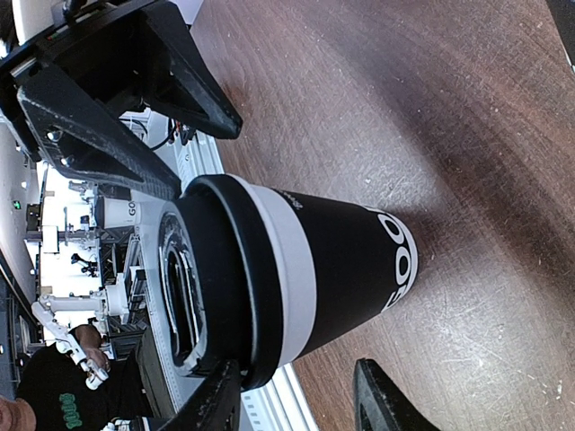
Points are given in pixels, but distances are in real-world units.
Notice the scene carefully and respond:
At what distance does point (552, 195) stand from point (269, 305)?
0.441 feet

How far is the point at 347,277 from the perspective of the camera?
11.2cm

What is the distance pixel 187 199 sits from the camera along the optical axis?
0.335 ft

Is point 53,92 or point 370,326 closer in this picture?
point 53,92

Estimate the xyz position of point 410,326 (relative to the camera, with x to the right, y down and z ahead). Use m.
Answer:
(0.072, 0.069, 0.167)

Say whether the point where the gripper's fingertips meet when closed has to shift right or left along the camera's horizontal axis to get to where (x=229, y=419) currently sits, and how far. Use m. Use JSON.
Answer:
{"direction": "left", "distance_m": 0.022}

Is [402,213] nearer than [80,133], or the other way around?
[80,133]

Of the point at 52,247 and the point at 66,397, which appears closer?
the point at 66,397

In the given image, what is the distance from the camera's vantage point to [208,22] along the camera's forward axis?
1.400 feet

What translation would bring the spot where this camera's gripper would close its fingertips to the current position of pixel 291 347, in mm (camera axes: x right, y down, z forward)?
(-2, -10, 2)

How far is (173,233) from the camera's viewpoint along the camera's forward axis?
4.26 inches

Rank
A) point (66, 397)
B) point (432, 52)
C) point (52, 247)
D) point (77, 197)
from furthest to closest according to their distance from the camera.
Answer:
point (77, 197) > point (52, 247) > point (66, 397) > point (432, 52)

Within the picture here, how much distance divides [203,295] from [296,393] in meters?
0.222

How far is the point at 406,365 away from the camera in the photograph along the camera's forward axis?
167 mm

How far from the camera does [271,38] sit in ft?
0.926

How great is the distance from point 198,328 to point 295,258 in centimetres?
3.9

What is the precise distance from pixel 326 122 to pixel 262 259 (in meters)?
0.162

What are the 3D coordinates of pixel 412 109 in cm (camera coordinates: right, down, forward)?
(7.3, -6.3, 16.6)

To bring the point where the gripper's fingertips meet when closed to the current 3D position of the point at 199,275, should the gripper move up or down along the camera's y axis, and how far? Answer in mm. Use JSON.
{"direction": "up", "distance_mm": 37}

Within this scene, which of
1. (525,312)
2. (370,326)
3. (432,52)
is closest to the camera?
(525,312)

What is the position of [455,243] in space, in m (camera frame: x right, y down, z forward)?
(0.088, 0.016, 0.148)

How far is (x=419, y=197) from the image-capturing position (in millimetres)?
165

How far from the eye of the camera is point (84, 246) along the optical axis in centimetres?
284.1

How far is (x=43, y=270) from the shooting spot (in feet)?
8.233

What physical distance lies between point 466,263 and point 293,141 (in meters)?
0.169

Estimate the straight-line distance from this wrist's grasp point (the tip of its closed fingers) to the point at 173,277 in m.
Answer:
0.064

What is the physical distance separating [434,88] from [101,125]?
0.555 feet
